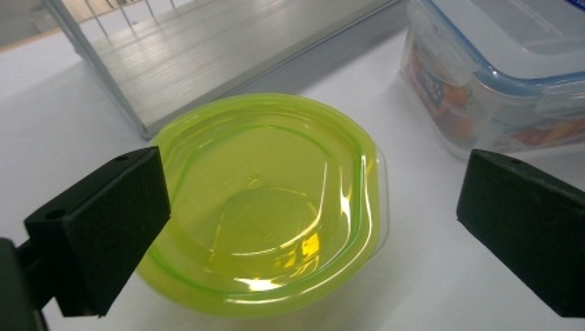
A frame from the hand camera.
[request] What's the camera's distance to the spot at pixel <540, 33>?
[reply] 16.4cm
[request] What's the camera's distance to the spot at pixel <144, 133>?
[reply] 21.9cm
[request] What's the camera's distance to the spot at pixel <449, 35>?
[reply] 17.0cm
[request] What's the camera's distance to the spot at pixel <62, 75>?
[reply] 28.3cm
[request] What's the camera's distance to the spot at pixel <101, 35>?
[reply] 30.2cm
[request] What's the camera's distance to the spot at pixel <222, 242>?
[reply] 15.6cm
